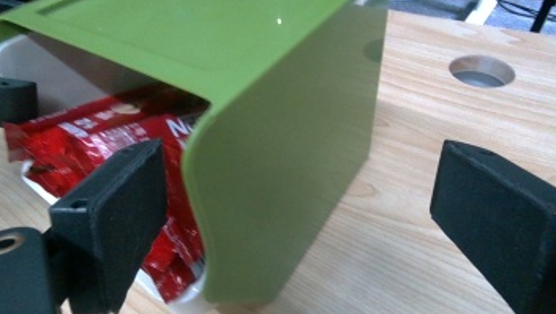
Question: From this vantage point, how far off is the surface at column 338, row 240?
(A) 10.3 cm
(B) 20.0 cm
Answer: B

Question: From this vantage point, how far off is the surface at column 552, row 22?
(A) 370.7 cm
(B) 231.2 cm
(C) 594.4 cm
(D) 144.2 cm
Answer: D

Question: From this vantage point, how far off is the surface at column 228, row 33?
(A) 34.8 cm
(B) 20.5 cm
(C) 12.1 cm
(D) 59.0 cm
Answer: C

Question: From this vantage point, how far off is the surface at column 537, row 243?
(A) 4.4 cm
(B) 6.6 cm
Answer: B

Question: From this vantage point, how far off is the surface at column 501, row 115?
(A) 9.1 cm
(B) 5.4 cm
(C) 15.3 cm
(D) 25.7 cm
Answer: D

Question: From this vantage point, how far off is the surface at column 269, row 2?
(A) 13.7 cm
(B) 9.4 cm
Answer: A

